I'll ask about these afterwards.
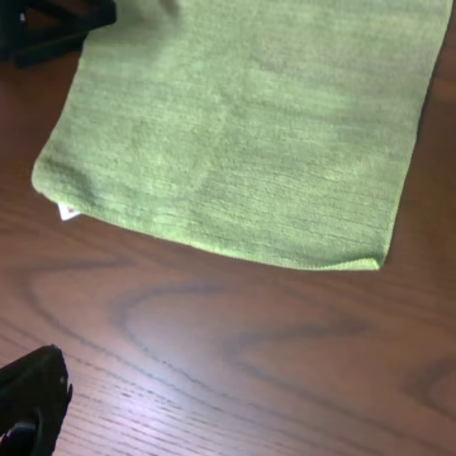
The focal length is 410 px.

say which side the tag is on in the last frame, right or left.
left
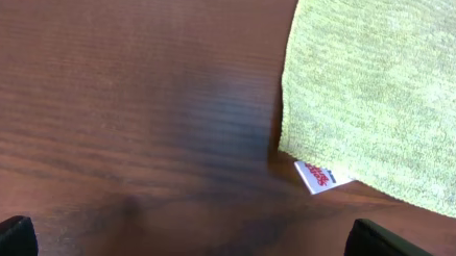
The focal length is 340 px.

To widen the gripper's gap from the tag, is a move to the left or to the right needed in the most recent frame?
left
